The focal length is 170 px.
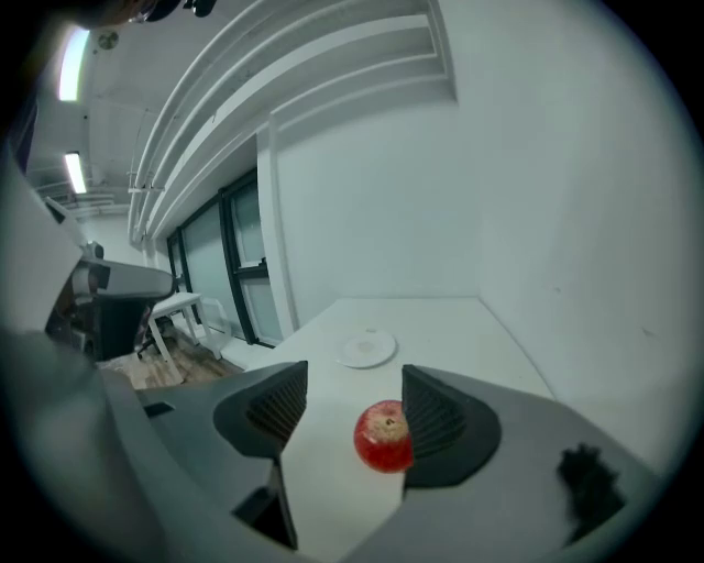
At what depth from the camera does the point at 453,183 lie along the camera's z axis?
51.5cm

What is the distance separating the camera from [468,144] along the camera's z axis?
0.45 m

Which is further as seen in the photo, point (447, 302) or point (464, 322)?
point (447, 302)

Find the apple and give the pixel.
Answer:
(385,437)

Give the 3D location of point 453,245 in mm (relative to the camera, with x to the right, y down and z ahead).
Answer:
(384, -139, 572)

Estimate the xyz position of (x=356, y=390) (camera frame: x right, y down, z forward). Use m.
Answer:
(0.006, 0.192, 0.261)

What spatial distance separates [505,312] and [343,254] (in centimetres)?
64.3

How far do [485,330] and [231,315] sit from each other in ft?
8.03

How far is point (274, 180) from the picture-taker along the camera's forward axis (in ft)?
2.57

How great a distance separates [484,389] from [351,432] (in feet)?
0.73

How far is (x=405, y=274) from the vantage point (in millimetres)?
670

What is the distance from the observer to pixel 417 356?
325mm

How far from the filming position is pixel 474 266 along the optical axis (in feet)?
1.83

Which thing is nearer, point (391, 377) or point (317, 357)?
point (391, 377)

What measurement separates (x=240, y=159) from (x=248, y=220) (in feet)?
1.84

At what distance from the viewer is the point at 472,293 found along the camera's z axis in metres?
0.58

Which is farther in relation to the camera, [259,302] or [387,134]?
[259,302]

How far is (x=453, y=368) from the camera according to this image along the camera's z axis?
268 mm
